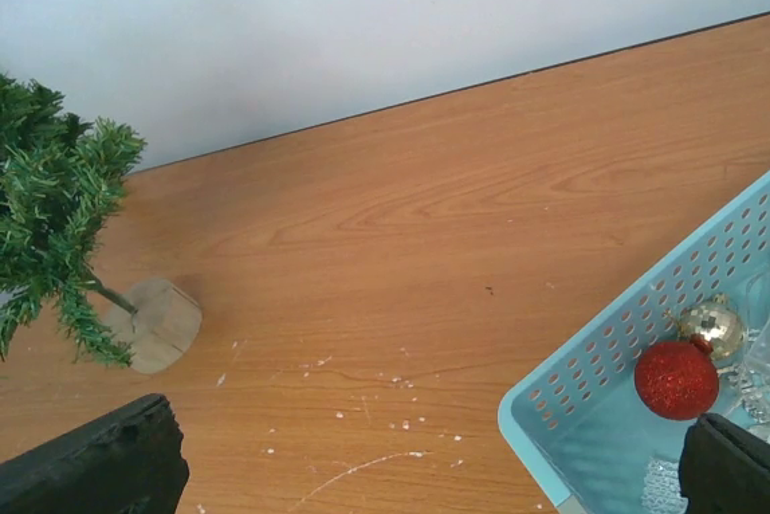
Which half of the photo would you search to find the red glitter ball, right or left?
A: left
B: right
Answer: B
Which image direction, left or right, takes a centred tool away from the red glitter ball?
A: left
B: right
Answer: A
